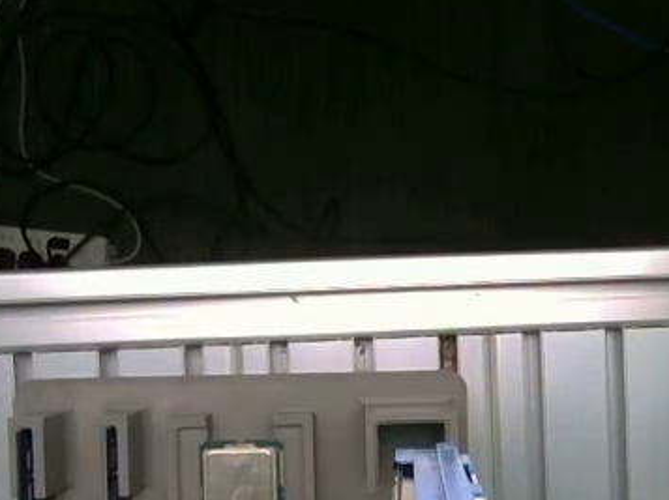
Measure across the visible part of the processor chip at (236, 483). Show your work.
Actual span: about 3.5 cm
Edges: (203, 483), (282, 483)
Apparent span = 282 - 203 = 79 px
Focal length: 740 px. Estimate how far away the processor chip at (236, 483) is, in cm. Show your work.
Depth = focal length * actual span / apparent span = 740 * 3.5 / 79 = 32.8 cm
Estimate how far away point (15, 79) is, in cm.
115.7
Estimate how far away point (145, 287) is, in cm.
34.5
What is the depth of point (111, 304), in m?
0.345
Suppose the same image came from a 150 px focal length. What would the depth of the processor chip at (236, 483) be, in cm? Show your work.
Depth = focal length * actual span / apparent span = 150 * 3.5 / 79 = 6.6 cm
